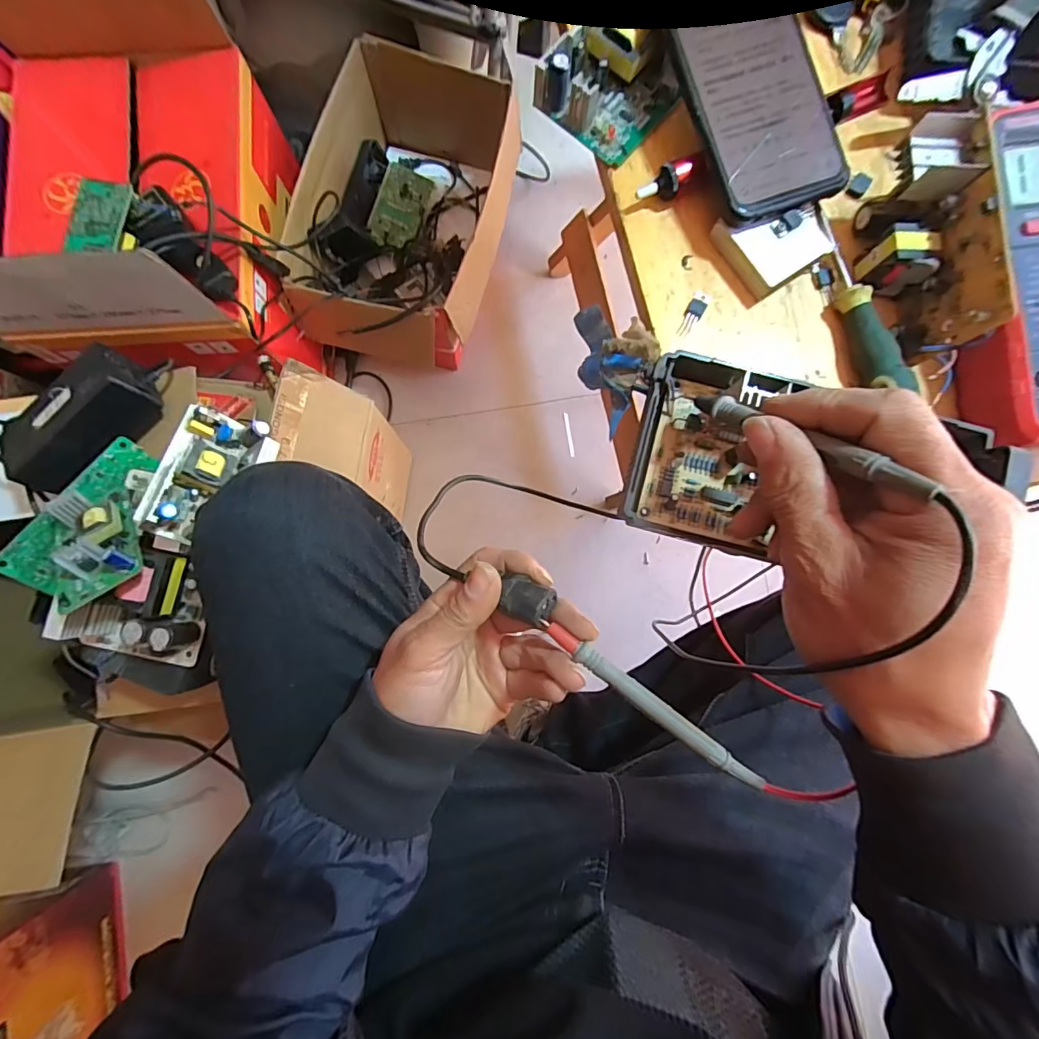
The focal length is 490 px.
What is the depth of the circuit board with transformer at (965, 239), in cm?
27.5
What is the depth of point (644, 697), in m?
0.249
